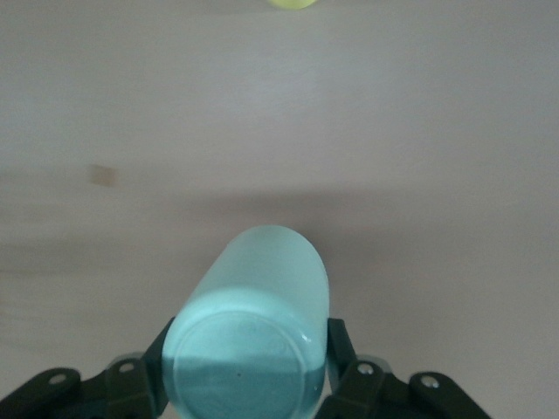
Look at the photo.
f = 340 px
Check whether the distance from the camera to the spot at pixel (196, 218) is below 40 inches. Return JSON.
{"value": true}

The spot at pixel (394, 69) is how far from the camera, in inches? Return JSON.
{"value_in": 14.6}

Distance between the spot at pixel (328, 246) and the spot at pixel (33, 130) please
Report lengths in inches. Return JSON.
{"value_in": 14.9}

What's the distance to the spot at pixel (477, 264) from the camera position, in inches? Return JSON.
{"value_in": 16.5}

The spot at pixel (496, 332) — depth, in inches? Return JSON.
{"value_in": 17.3}

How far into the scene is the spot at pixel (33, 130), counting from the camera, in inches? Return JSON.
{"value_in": 15.5}

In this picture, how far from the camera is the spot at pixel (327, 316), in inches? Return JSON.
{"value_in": 5.7}

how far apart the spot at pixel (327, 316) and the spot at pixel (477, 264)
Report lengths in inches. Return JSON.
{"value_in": 14.0}

